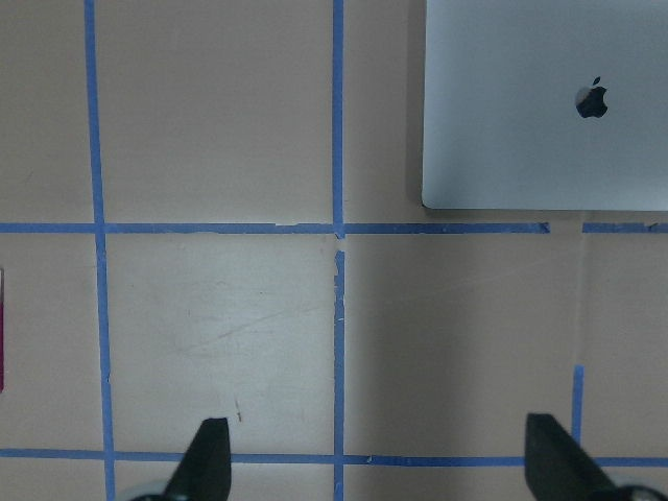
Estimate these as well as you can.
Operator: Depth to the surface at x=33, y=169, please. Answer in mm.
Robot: 483
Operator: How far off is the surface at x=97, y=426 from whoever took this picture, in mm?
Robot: 506
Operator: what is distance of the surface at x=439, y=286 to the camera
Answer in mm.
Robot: 481
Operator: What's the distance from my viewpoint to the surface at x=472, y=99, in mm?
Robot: 458
